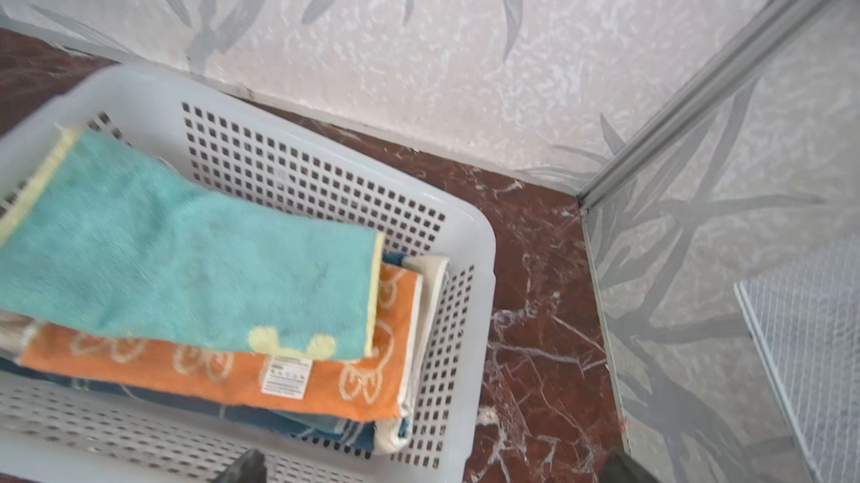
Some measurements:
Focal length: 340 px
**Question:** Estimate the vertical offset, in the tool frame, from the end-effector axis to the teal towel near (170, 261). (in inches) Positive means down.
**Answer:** 1.0

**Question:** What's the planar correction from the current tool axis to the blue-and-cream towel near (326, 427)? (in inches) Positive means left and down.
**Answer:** [3.3, 5.9]

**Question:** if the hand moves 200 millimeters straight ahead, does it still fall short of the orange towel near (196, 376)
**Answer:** Nope.

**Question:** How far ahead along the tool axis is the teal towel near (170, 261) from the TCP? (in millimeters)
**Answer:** 185

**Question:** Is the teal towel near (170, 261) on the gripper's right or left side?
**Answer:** left

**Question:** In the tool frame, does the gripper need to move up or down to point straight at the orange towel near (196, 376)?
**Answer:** down

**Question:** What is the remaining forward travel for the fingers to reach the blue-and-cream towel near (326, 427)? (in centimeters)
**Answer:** 13.8

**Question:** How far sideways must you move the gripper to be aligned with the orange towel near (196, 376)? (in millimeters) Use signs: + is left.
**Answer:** 173

